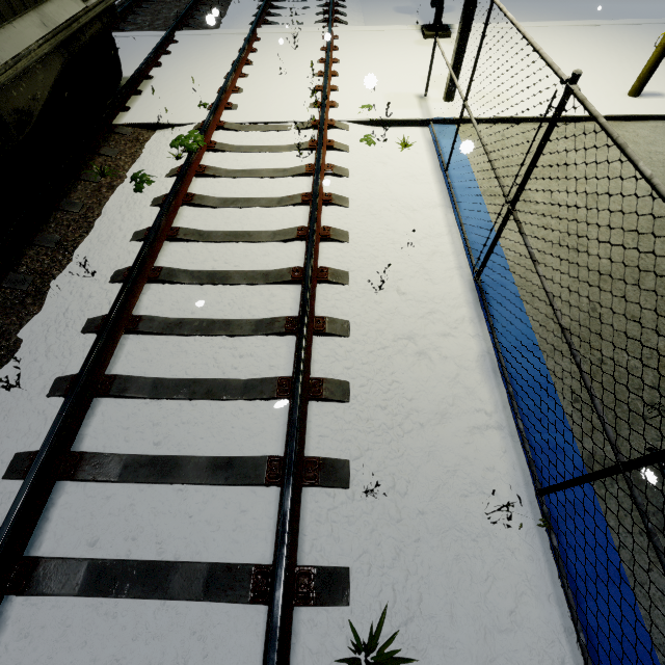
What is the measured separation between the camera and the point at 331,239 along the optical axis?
446 cm

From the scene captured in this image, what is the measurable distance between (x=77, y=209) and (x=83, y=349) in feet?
9.21

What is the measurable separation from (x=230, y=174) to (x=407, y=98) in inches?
161

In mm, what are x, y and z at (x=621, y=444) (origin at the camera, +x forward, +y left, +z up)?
(3049, -2653, -1024)

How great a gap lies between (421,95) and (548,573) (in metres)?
7.96

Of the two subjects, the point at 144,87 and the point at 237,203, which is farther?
the point at 144,87

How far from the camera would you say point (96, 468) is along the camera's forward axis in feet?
9.48

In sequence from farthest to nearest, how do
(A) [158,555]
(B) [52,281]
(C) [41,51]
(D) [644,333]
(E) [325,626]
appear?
(C) [41,51]
(B) [52,281]
(D) [644,333]
(A) [158,555]
(E) [325,626]

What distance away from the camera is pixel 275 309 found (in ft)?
12.7

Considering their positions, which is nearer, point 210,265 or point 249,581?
point 249,581

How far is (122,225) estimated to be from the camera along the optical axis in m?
4.83

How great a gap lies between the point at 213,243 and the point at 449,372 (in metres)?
3.47

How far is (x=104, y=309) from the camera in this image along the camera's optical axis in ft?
12.8

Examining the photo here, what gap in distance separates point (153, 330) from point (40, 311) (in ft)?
5.54

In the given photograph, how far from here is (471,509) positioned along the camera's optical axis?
280 cm

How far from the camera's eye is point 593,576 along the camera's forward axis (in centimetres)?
252

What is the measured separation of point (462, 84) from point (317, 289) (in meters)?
6.36

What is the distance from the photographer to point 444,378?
346 cm

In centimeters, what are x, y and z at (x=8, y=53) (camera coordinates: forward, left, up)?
(439, 428, 369)

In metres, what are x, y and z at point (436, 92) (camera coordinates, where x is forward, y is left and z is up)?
(6.86, -2.16, 4.94)

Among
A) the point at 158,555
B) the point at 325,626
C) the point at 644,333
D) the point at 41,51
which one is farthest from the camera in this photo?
the point at 41,51

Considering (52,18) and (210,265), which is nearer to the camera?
(210,265)

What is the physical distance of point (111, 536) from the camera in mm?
2658
